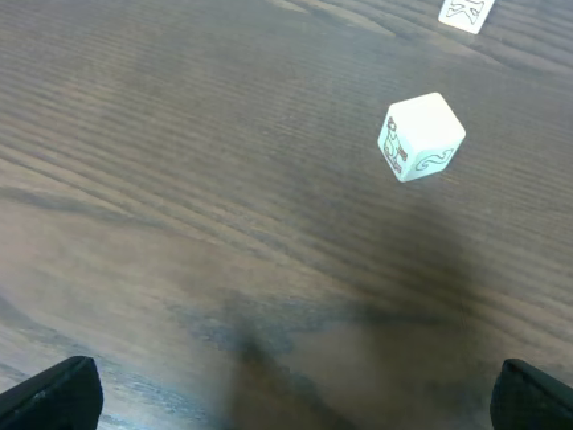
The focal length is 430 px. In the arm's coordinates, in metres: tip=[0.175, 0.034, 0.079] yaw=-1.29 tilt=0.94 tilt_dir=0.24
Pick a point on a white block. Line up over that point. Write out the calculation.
White block: pixel (422, 136)
Where the gripper would land: (277, 414)
Gap right in the picture ≈ 0.066 m
Gap up in the picture ≈ 0.121 m
Picture right, in the arm's axes = (cos(yaw), sin(yaw)) = (cos(-1.29), sin(-1.29)) = (0.277, -0.961)
Picture up, in the arm's axes = (-sin(yaw), cos(yaw)) = (0.961, 0.277)
Move = gap right × picture right + gap up × picture up = 0.066 × (0.277, -0.961) + 0.121 × (0.961, 0.277) = (0.135, -0.030) m
Goal = tip + move = (0.175, 0.034) + (0.135, -0.030) = (0.310, 0.004) m
Distance to move = √(0.135² + (-0.030)²) = 0.138 m
Already lined up (within 0.02 m)? 0.138 ≥ 0.02, so no
